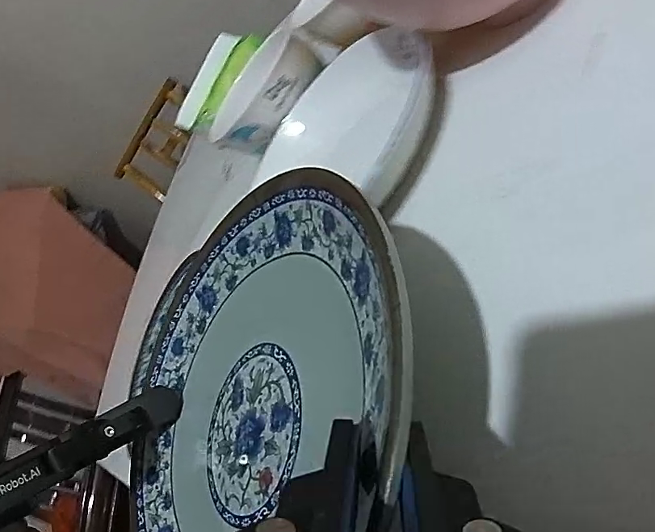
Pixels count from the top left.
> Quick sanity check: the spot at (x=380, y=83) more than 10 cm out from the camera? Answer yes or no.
Yes.
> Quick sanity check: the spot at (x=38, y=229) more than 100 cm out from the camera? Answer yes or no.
Yes.
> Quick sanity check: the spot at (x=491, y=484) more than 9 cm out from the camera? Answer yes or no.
Yes.
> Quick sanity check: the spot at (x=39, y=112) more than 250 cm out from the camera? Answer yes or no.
No.
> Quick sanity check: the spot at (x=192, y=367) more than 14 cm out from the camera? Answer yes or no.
Yes.
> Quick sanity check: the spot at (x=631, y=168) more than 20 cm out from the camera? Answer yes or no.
No.
